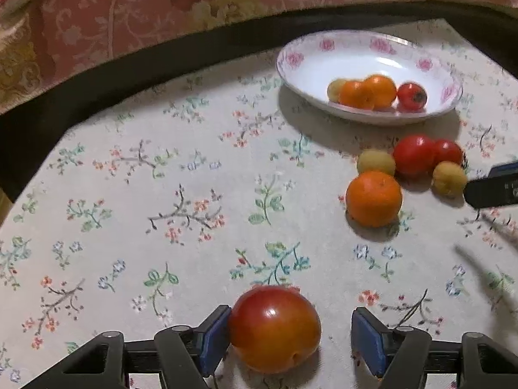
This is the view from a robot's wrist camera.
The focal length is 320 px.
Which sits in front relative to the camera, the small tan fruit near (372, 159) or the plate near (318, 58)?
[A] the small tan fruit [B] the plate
A
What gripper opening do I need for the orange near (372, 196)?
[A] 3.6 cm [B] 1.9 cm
A
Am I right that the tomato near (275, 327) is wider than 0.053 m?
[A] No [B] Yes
A
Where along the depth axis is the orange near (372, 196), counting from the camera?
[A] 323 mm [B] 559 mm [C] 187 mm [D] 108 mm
C
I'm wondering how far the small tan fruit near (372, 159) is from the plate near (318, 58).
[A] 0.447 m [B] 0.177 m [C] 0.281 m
B
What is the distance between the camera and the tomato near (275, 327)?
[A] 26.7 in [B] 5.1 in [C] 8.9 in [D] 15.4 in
B
